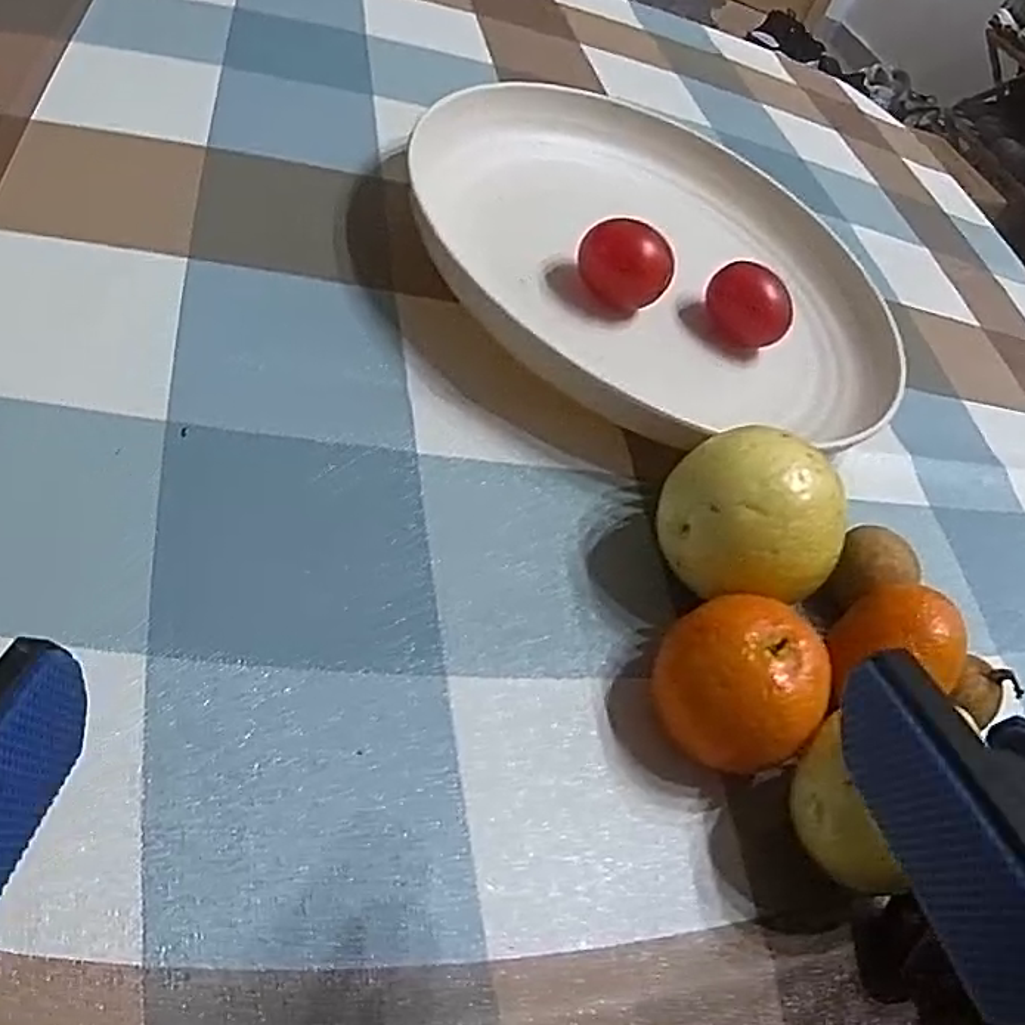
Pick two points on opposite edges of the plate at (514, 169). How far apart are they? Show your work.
True size ≈ 19.4 cm
Edges: (418, 125), (884, 423)
Size in pixels = √((884 - 418)² + (423 - 125)²) = 553 px
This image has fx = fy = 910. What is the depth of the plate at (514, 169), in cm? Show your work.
Distance from the camera = focal length × true size / size in pixels = 910 × 19.4 / 553 = 31.9 cm
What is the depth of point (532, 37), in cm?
48.1
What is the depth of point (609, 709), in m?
0.201
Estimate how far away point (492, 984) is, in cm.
14.7
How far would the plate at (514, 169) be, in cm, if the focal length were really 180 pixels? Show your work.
Distance from the camera = focal length × true size / size in pixels = 180 × 19.4 / 553 = 6.3 cm
